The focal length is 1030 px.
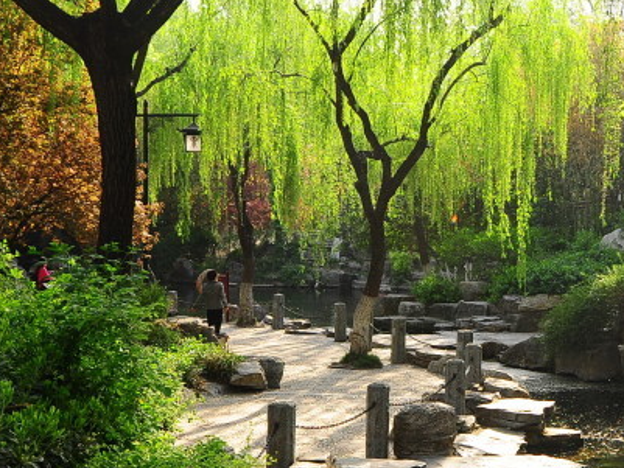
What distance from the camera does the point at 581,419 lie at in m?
15.9

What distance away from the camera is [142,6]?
915 cm

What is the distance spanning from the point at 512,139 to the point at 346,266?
25894 millimetres

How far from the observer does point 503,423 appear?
13.9 m

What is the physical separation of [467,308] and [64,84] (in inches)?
606

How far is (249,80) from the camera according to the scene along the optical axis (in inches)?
808

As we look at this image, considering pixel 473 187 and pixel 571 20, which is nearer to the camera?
pixel 571 20

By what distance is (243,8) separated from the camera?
19127mm

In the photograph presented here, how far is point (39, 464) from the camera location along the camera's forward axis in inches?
175

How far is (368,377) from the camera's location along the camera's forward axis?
659 inches

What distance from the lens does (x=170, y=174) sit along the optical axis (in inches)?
964

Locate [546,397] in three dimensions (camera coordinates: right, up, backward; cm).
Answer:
(413, -287, -1760)

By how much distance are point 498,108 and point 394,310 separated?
12478 mm

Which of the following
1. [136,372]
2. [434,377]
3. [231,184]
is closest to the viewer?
[136,372]

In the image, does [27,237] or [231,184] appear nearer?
[27,237]

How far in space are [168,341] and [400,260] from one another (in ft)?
74.9

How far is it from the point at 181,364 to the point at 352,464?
3611mm

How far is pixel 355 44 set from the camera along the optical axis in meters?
19.0

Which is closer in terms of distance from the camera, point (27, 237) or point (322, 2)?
point (322, 2)

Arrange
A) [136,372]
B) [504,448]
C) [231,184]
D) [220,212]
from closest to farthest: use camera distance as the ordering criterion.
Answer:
[136,372] → [504,448] → [220,212] → [231,184]

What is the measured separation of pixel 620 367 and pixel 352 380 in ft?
21.3

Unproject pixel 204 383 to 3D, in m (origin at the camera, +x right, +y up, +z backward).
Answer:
(-1.49, -2.12, -14.63)

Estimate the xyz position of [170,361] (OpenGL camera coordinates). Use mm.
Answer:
(-861, -792, -6424)
